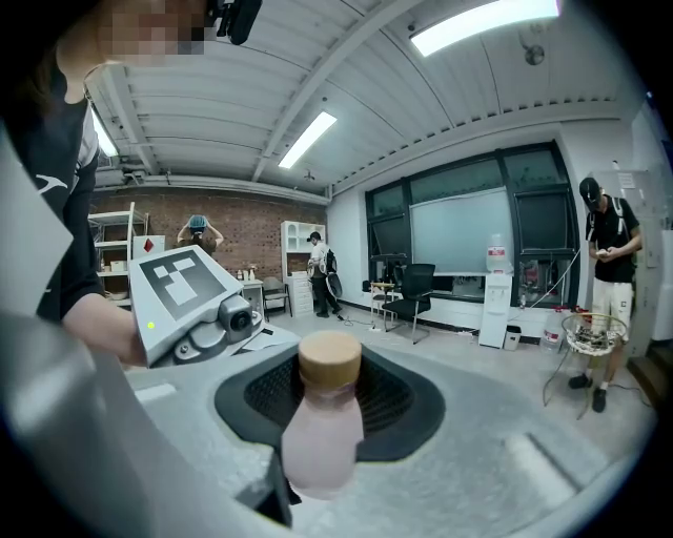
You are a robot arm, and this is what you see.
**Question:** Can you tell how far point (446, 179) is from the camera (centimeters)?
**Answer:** It's 209.7 cm away.

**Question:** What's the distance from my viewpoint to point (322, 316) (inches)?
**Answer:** Approximately 110.7 in.

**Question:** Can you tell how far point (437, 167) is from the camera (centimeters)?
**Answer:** 212.4 cm.

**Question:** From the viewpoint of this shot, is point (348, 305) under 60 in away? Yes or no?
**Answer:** No.

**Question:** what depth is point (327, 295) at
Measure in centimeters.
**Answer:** 298.4 cm, roughly.

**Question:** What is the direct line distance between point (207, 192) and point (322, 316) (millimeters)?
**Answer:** approx 3144 mm

